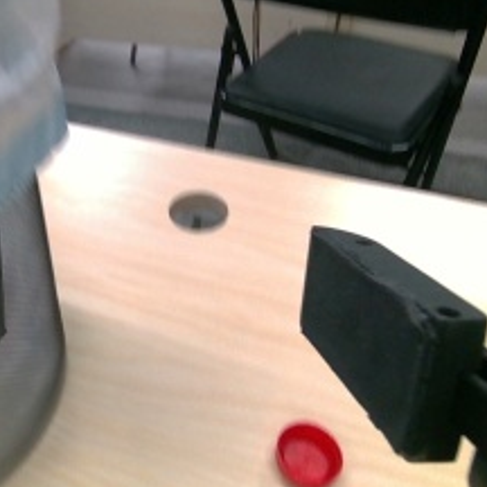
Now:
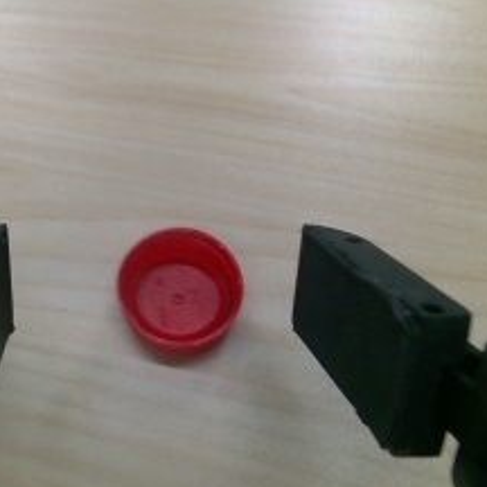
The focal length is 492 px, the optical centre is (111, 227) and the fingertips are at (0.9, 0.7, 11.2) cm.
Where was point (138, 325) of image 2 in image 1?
[285, 469]
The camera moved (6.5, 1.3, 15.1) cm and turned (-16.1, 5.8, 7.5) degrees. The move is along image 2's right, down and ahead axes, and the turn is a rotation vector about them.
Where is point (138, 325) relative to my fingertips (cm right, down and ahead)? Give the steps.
Match in image 1: (285, 469)
Lens distortion: small
Corrected for the turn = (285, 469) rotated by (16.1, -5.8, -7.5) degrees = (237, 292)
Shift in x = 237 − 138 = 99 px
Pixels from centre = 237 − 111 = 126 px
Depth = (focal length × move right − pixels from centre × move ahead) / shift = (492 × 6.5 − 126 × 15.1) / 99 = (3198 − 1902.6) / 99 = 1295.4 / 99 = 13.1 cm
Right of the camera = (x − centre x) × depth / focal length = (138 − 111) × 13.1 / 492 = 0.7 cm
Down from the camera = (y − centre y) × depth / focal length = (325 − 227) × 13.1 / 492 = 2.6 cm
From the fingertips = (right, down, depth) − fingertips = (0.7, 2.6, 13.1) − (0.9, 0.7, 11.2) = (-0.2, 1.9, 1.9) cm
If I closed now, would that point be between the fingertips? no
